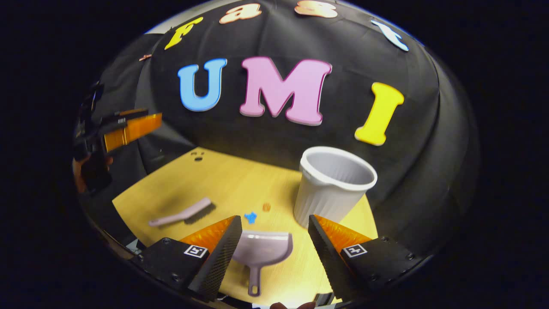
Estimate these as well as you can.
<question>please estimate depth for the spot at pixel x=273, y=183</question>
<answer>62.3 cm</answer>
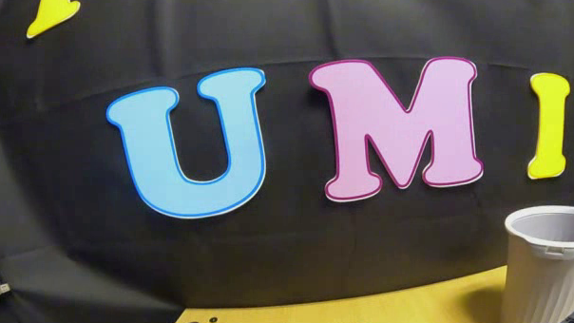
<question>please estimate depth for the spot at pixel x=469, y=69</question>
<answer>45.9 cm</answer>
